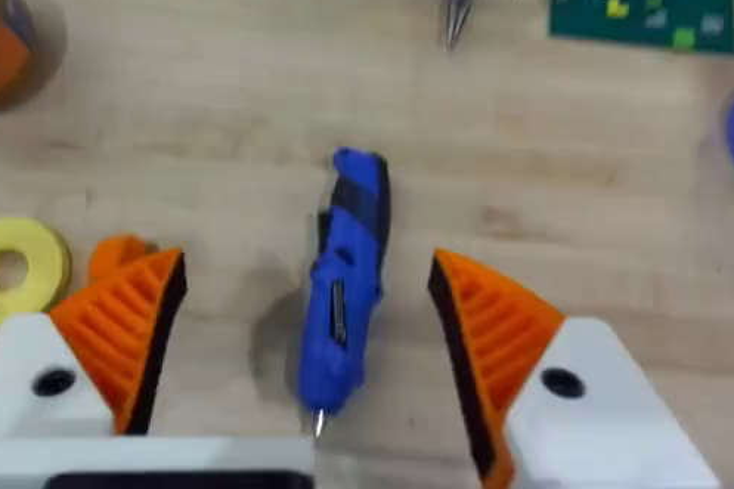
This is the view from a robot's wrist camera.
length of the blue screwdriver at (356,217)	20 centimetres
width of the blue screwdriver at (356,217)	5 centimetres
the yellow disc depth estimate	43 centimetres
